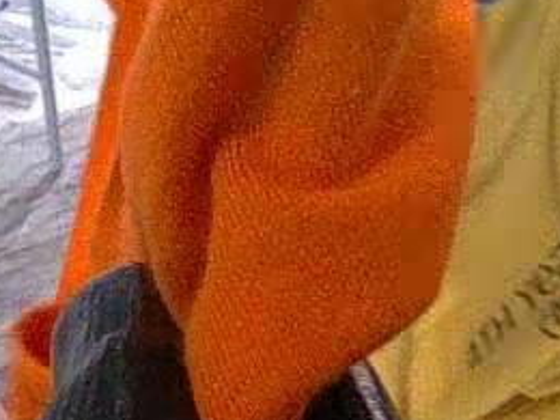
Estimate the camera's range to the point at <132, 339>.
6.6 centimeters
Find which of the point at <7, 268> and the point at <541, 100> lies farther from the camera.
the point at <7, 268>
How far is it from the point at <546, 65> over to the point at <248, 151>?
51.7 centimeters
How far is the point at <507, 270> beyond the point at <248, 151> as seen from the camera?
53.0 centimeters
How long would a straight line from the point at <507, 270> to the point at <313, 76> be?
55.1 centimeters
Depth estimate for the point at <313, 76>, please.
6.6 centimeters
